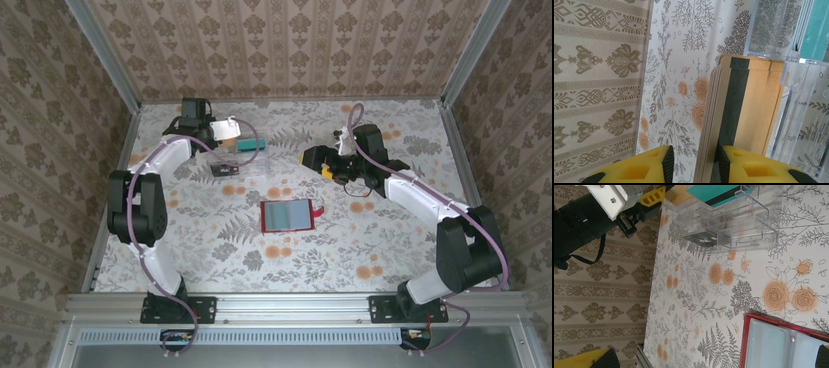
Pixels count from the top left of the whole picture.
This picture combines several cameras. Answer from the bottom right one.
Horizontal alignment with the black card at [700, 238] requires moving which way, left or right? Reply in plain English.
Hmm, left.
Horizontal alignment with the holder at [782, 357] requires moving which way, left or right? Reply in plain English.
Hmm, right.
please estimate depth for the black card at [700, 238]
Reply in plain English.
The depth is 372 millimeters.
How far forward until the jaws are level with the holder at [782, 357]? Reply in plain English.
113 millimeters along the approach axis.
